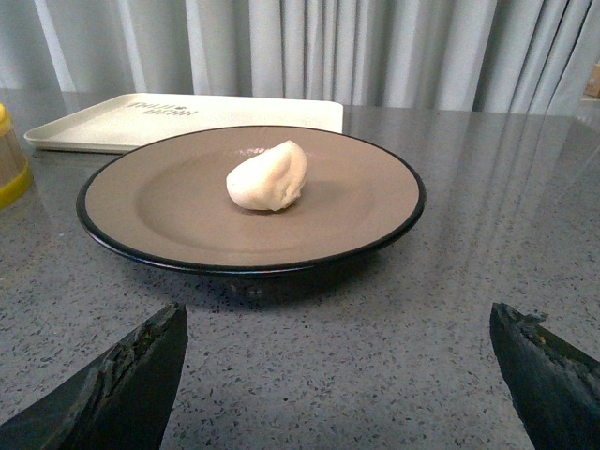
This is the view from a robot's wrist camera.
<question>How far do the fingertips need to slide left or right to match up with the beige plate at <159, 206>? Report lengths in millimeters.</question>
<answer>About 106 mm left, I think.</answer>
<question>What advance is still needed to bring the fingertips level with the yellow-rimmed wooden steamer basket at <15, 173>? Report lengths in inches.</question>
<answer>Roughly 9.2 in.</answer>
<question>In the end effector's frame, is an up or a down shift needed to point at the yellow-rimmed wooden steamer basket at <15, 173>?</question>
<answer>You'd move down.</answer>
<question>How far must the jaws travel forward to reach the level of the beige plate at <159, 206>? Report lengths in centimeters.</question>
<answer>Something like 15.6 cm.</answer>
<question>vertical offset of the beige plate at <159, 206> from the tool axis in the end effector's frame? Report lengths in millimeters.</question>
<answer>The gripper should go 46 mm down.</answer>
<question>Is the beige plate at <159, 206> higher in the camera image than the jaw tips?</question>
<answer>Yes.</answer>
